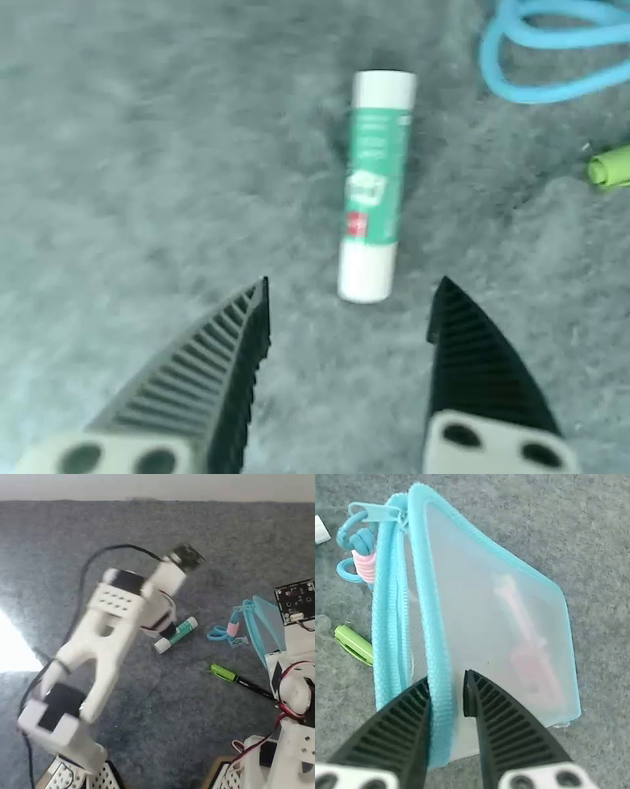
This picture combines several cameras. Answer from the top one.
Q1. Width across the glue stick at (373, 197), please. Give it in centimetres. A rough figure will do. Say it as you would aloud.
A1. Two centimetres

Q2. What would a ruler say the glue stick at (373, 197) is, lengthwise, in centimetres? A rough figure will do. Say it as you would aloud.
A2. Eight centimetres

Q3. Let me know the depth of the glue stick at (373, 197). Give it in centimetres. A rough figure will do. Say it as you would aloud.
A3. Sixteen centimetres

